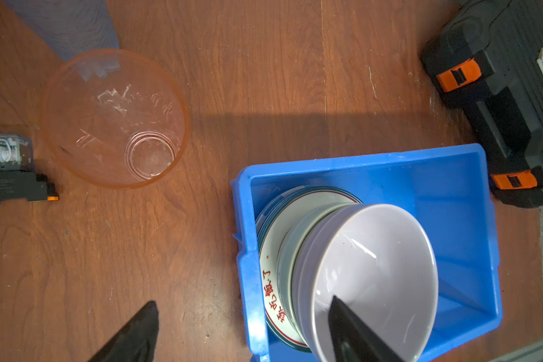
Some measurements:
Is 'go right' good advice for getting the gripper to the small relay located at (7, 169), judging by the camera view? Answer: No
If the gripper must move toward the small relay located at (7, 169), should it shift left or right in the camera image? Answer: Left
